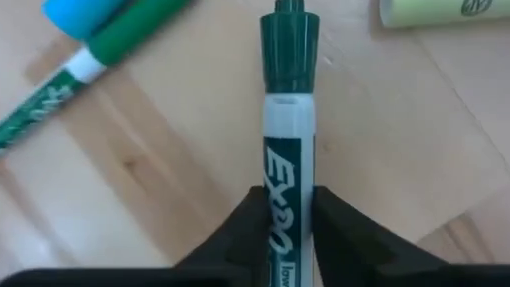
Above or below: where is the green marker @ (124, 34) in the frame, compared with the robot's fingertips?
Above.
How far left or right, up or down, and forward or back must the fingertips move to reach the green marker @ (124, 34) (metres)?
0.060 metres left, 0.051 metres up and 0.029 metres forward.
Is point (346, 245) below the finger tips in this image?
Yes.
